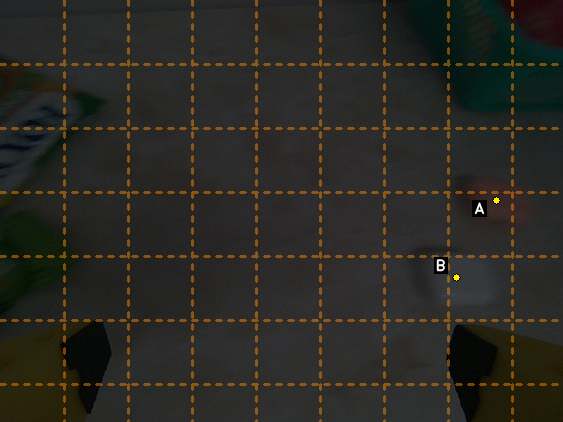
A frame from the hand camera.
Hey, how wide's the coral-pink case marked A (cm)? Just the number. 6.0
